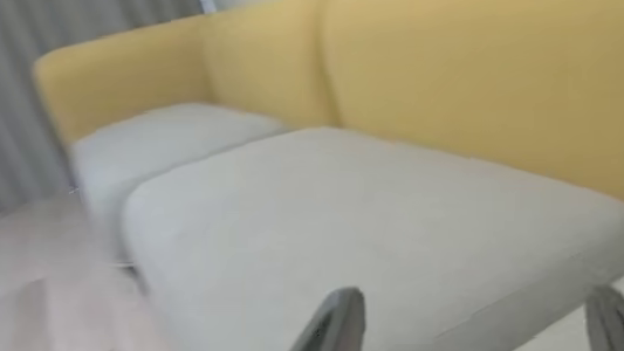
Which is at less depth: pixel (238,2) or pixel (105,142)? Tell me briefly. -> Should be pixel (105,142).
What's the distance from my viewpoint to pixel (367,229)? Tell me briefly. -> It's 0.77 metres away.
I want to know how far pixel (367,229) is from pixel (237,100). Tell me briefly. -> I'd say 1.75 metres.
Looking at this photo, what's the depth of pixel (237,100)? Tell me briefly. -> Looks like 2.44 metres.
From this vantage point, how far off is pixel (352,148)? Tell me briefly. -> Pixel (352,148) sits about 1.21 metres away.
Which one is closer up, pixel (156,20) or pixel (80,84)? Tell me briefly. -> That would be pixel (80,84).
